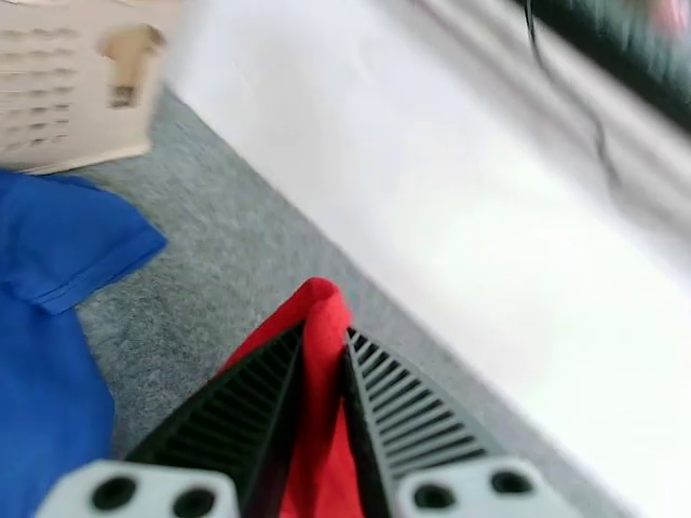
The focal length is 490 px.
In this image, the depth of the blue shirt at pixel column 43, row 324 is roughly 31.7 cm.
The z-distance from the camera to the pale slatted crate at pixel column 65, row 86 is 34.8 cm.
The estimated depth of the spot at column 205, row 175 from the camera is 42.7 cm.
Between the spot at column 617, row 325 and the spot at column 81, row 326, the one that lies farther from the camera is the spot at column 617, row 325.
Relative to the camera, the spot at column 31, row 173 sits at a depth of 39.4 cm.
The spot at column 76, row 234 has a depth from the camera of 35.1 cm.
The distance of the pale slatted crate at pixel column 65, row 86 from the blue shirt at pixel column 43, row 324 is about 16.6 cm.
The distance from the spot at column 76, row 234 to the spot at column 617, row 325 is 41.1 cm.
